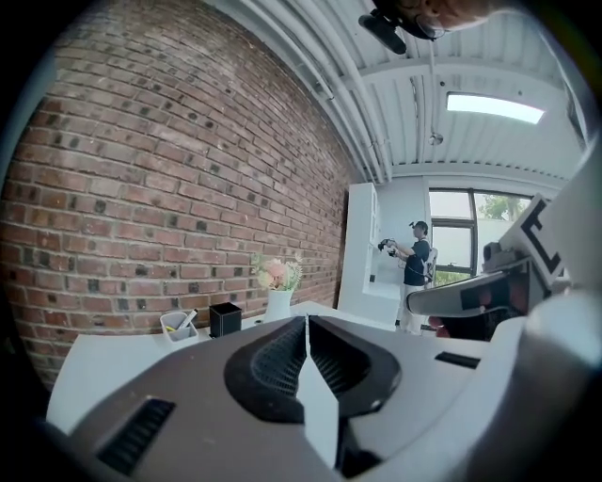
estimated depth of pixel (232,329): 17 inches
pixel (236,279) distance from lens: 23 inches
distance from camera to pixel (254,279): 27 inches
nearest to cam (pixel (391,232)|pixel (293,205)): pixel (293,205)
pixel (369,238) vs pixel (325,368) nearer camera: pixel (325,368)
